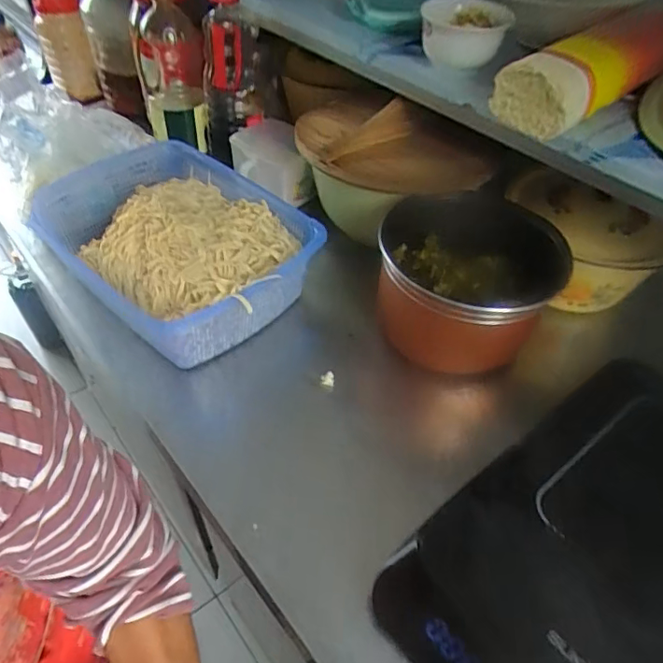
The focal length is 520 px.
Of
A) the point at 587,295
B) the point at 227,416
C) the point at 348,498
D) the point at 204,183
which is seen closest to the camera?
the point at 348,498

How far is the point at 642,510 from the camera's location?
0.473m

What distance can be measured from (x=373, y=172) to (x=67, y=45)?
0.760 m

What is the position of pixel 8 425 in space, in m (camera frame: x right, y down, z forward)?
(-0.141, 0.041, 0.220)

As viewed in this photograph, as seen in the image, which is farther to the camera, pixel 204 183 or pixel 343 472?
pixel 204 183

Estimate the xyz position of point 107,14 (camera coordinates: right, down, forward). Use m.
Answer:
(-0.400, -0.562, 0.959)

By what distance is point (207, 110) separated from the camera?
90.4cm

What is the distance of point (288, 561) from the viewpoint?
19.82 inches

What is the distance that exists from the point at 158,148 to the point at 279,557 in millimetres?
684

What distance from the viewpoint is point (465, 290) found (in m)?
0.671

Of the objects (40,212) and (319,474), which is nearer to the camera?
(319,474)

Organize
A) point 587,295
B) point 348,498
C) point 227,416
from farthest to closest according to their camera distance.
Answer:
point 587,295 > point 227,416 > point 348,498

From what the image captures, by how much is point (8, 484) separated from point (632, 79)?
728 mm

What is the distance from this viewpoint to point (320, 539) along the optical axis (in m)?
0.525

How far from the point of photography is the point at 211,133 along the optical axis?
91.9cm

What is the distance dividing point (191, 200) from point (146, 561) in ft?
1.686

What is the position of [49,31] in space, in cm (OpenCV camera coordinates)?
(-56.0, -59.3, 106.0)

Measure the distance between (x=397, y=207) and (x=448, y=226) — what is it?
75 millimetres

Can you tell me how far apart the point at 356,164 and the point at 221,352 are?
30.2cm

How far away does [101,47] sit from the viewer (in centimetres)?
100.4

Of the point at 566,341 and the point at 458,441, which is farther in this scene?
the point at 566,341

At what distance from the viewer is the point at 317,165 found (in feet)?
2.379

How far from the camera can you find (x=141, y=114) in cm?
104.5
